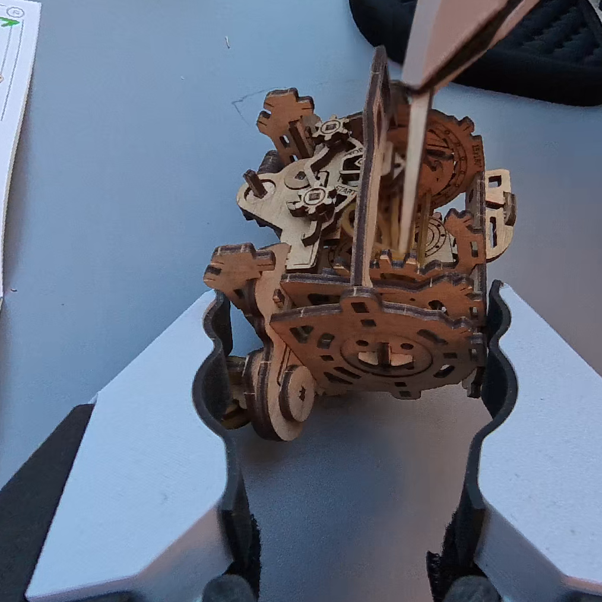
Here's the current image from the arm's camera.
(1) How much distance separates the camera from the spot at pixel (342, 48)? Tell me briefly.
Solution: Approximately 10.8 inches.
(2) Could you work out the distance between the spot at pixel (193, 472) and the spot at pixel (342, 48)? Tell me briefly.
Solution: 10.2 inches or so.
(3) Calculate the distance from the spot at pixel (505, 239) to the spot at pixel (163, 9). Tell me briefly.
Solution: About 8.3 inches, straight-line.
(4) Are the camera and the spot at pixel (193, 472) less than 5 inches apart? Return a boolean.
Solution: True
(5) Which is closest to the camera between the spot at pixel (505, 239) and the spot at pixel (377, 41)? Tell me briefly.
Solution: The spot at pixel (505, 239), by the look of it.
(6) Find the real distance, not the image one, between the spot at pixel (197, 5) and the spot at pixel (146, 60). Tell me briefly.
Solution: Roughly 2.1 inches.
